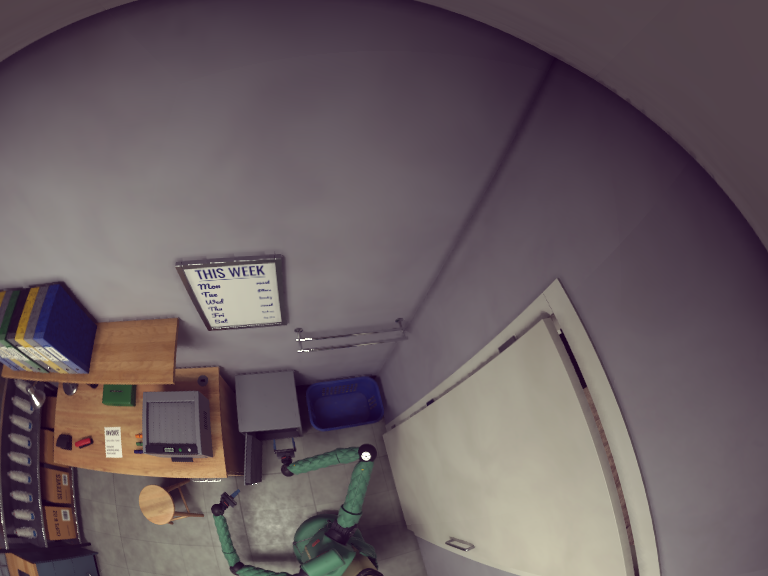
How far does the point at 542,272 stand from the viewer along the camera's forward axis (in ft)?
2.652

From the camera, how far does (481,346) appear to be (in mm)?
1126

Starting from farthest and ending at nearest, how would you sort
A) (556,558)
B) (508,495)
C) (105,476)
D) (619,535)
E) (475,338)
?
(105,476), (475,338), (508,495), (556,558), (619,535)

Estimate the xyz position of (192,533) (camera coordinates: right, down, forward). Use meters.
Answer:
(-1.492, 1.913, 1.452)

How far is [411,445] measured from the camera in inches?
68.18

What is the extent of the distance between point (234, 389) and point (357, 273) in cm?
166.0

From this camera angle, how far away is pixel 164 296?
104.9cm

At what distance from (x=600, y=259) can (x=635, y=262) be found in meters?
0.103

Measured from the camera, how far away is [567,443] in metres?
0.639

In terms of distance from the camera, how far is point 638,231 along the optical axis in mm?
497

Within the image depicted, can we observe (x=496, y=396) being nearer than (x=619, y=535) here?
No

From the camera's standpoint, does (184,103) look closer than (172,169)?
Yes

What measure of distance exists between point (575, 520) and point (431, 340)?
3.614 ft

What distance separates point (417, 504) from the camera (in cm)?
167.5

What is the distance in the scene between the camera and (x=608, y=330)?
0.594 m

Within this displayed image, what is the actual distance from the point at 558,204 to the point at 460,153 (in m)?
0.341

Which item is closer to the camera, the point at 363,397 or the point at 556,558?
the point at 556,558

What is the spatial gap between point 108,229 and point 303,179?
707 mm

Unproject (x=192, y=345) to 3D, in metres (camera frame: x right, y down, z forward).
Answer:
(-1.069, 0.321, 1.431)

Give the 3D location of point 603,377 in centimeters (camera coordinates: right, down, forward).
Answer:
(55.0, 22.4, 59.4)

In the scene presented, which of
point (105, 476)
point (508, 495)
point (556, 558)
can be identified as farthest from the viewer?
point (105, 476)

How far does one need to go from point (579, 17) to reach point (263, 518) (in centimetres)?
269.1

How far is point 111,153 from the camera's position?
0.519m
